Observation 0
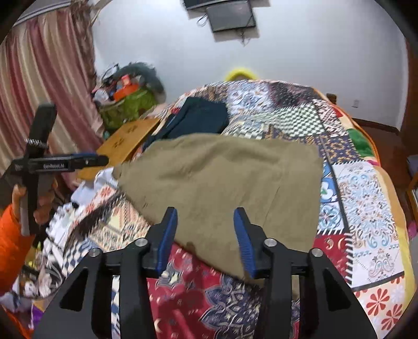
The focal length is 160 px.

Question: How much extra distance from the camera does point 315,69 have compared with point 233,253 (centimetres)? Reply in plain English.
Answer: The offset in depth of point 315,69 relative to point 233,253 is 84.2 centimeters.

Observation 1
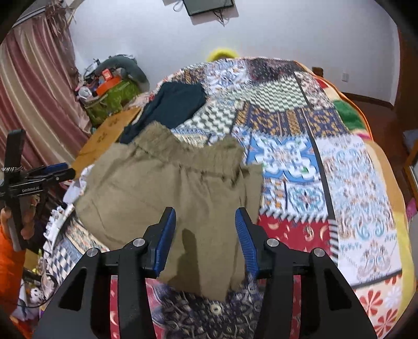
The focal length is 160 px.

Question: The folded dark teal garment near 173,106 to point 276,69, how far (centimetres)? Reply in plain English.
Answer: The folded dark teal garment near 173,106 and point 276,69 sit about 43.1 centimeters from each other.

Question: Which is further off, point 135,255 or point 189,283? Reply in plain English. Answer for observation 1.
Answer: As for point 135,255 and point 189,283, the farther away is point 189,283.

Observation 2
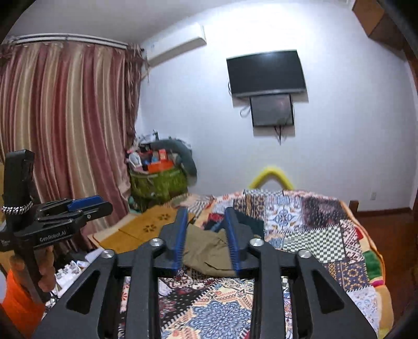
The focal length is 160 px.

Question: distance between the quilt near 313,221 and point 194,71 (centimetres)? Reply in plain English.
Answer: A string stretched from the quilt near 313,221 to point 194,71 would measure 183.3 centimeters.

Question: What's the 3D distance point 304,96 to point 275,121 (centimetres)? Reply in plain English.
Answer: Point 275,121 lies at a distance from point 304,96 of about 40.8 centimeters.

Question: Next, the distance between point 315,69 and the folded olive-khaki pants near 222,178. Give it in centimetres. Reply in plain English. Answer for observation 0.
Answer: Going straight from point 315,69 to the folded olive-khaki pants near 222,178 covers 158.0 centimeters.

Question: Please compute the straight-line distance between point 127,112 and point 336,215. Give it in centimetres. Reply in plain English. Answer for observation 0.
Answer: From point 127,112 to point 336,215 it is 176.4 centimeters.

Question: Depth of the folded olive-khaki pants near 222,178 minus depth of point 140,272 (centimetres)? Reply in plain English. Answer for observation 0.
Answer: Along the optical axis, the folded olive-khaki pants near 222,178 are offset behind point 140,272 by 18.3 centimeters.

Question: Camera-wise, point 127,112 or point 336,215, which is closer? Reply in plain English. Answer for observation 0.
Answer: When point 127,112 and point 336,215 are compared by distance to the camera, the closer is point 336,215.

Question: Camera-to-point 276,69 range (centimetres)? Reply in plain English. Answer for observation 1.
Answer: The distance from the camera to point 276,69 comes out to 49.5 centimeters.

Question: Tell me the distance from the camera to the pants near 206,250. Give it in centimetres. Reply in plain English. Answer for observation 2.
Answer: From the lens, the pants near 206,250 are about 51.0 centimeters away.

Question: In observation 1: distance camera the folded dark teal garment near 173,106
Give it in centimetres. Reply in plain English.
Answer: The depth of the folded dark teal garment near 173,106 is 52.3 centimeters.

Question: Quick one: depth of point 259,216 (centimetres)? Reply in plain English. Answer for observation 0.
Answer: The photo places point 259,216 at a depth of 19.6 centimeters.

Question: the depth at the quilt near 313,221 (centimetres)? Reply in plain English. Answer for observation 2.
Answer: The camera sees the quilt near 313,221 at a depth of 59.3 centimeters.

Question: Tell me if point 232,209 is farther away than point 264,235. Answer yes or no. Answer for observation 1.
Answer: yes

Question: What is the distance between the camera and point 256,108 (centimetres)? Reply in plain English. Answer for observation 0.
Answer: From the look of it, point 256,108 is 61.9 centimeters from the camera.

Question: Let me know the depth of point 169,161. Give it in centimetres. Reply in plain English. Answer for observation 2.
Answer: From the lens, point 169,161 is about 174.3 centimeters away.

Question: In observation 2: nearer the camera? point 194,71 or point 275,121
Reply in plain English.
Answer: Depth-wise, of point 194,71 and point 275,121, the nearer is point 275,121.

